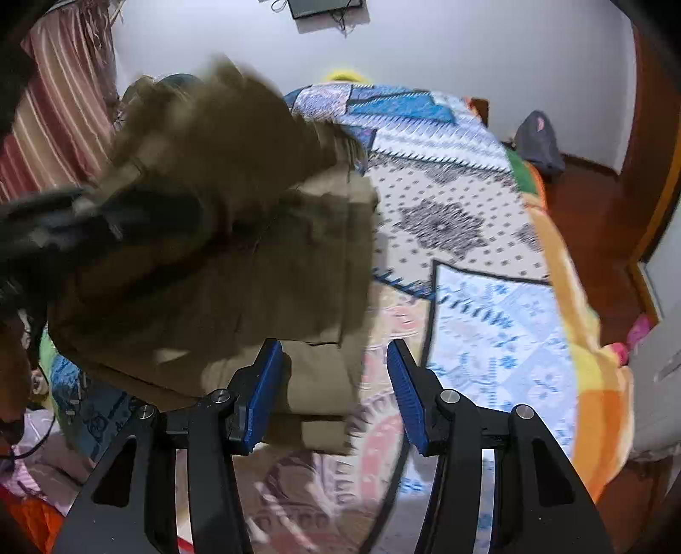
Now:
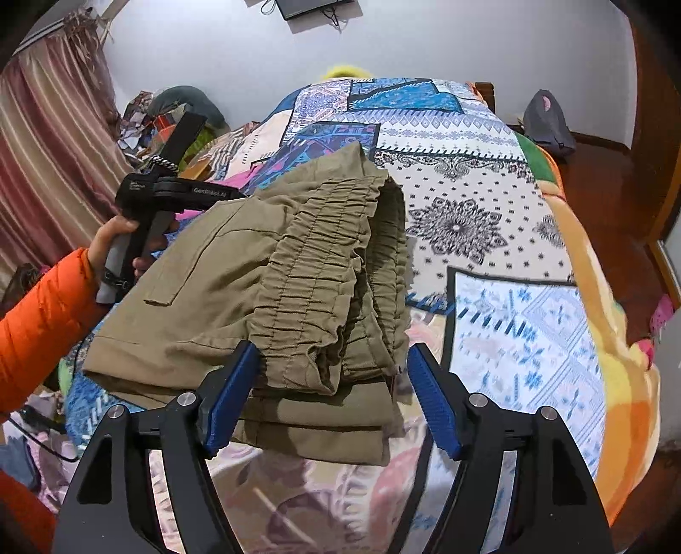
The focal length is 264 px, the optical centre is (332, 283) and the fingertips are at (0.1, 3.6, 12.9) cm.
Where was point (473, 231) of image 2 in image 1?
[457, 231]
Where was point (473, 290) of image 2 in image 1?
[453, 281]
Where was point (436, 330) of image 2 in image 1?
[419, 311]
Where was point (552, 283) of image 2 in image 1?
[528, 281]
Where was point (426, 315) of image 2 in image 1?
[411, 298]
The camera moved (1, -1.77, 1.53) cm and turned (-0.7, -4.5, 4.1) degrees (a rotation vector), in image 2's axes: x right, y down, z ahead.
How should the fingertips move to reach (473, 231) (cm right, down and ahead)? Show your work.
In image 1: (457, 231)
Lens distortion: large, but it mostly cancels out here
Corrected for the turn = (457, 231) rotated by (0.7, 4.5, -4.1) degrees = (479, 215)
Shift in y = 215 − 231 = -16 px
Pixels from centre = 215 − 283 = -68 px
Depth = (focal length × move down − pixels from centre × move ahead) / shift = (264 × (-1.77) − (-68) × 1.53) / (-16) = (-467.28 − (-104.04)) / (-16) = -363.24 / (-16) = 22.7 cm
Right of the camera ≈ 13.8 cm
Down from the camera ≈ -5.1 cm
Offset = (right, down, depth) − fingertips = (13.8, -5.1, 22.7) − (0.1, 3.6, 12.9) = (13.7, -8.7, 9.8) cm
Between the fingers? no
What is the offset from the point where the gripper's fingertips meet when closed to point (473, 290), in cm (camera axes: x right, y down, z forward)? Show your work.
In image 1: (453, 281)
Lens distortion: too large to triangulate
Depth by eye ≈ 18.4 cm
Right of the camera ≈ 10.9 cm
Down from the camera ≈ 0.6 cm
Offset = (right, down, depth) − fingertips = (10.9, 0.6, 18.4) − (0.1, 3.6, 12.9) = (10.8, -3.0, 5.5) cm
Between the fingers? no
